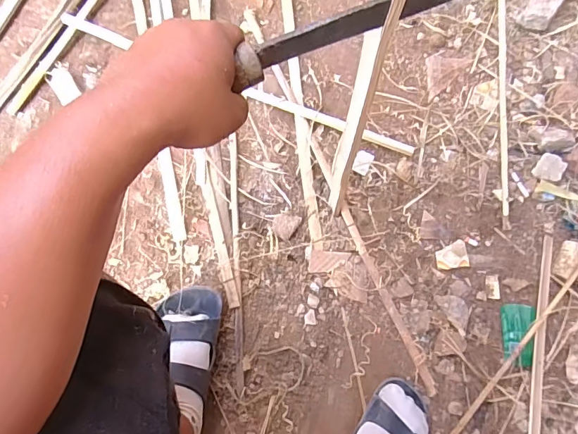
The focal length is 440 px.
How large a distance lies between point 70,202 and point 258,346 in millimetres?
523

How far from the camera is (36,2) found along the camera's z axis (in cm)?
96.4

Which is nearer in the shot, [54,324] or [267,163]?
[54,324]

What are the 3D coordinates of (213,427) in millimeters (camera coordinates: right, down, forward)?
(-116, 324, 672)

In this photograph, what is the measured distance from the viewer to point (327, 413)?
688mm

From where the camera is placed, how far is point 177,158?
0.814m

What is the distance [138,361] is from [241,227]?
449 mm

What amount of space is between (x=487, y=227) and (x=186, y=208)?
0.551 m

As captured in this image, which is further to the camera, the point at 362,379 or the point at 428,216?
the point at 428,216

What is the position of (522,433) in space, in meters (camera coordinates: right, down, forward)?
(0.365, 0.339, 0.682)

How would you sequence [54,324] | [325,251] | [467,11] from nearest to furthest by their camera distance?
[54,324] → [325,251] → [467,11]

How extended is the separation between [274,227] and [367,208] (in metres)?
0.176

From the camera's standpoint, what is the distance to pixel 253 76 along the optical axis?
32.3 centimetres

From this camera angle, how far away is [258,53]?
0.318m

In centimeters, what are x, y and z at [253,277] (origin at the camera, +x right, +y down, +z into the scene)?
(-6.0, 10.3, 73.8)

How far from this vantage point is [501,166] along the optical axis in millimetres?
840

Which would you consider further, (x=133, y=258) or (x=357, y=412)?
(x=133, y=258)

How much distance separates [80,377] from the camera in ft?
0.983

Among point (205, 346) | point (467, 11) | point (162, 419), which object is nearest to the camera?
point (162, 419)

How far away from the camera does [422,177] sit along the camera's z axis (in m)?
0.831

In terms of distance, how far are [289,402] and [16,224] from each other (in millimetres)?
544

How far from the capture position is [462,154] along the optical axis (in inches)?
33.30

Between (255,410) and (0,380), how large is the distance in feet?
1.669
